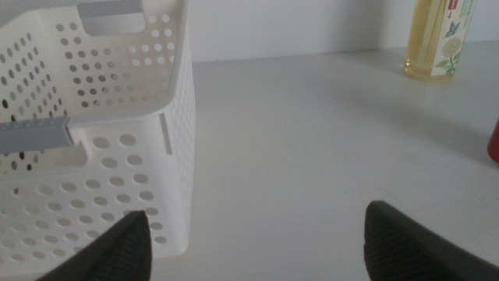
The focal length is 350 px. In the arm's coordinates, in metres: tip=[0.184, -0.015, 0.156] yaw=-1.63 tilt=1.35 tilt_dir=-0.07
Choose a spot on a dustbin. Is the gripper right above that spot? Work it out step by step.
Dustbin: pixel (117, 117)
Where the gripper would land: below the image
Offset right in the image: about -0.075 m
Offset up in the image: about 0.087 m
Image right, in the arm's axes = (cos(yaw), sin(yaw)) = (cos(-1.63), sin(-1.63)) = (-0.059, -0.998)
Image up, in the arm's axes = (-sin(yaw), cos(yaw)) = (0.998, -0.059)
Move = offset right * image right + offset up * image up = -0.075 * (-0.059, -0.998) + 0.087 * (0.998, -0.059) = (0.091, 0.070) m
Target = tip + move = (0.184, -0.015) + (0.091, 0.070) = (0.275, 0.055) m
Distance to move = sqrt(0.091^2 + 0.070^2) = 0.115 m
Lined up (within 0.02 m)? 0.115 >= 0.02, so no
